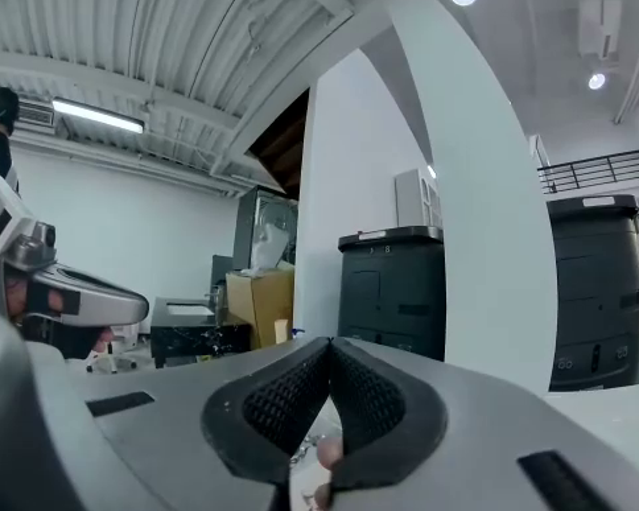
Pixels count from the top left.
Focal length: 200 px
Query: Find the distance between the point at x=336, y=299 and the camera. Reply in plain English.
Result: Approximately 1.22 metres.
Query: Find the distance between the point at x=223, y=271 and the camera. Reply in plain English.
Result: Approximately 3.05 metres.
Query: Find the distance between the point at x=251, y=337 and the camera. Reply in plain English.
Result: Approximately 1.06 metres.
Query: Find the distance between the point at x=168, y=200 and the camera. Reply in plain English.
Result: Approximately 2.89 metres.
